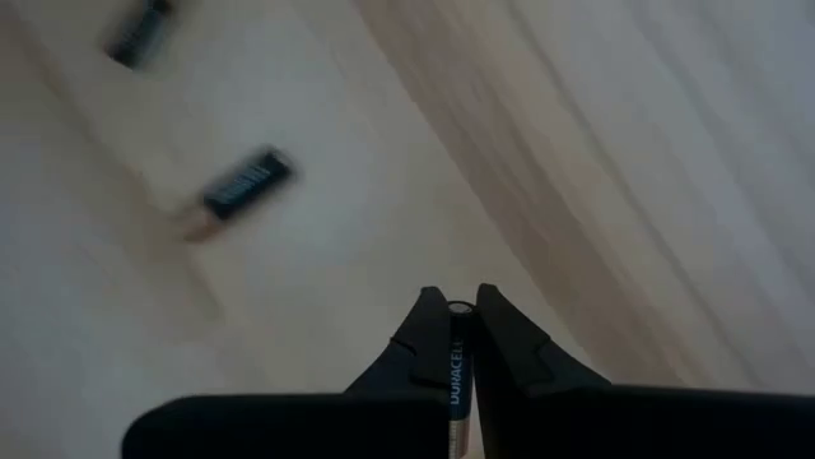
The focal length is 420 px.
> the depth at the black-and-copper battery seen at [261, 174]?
Roughly 151 mm.
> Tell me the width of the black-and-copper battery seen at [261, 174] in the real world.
Roughly 14 mm.
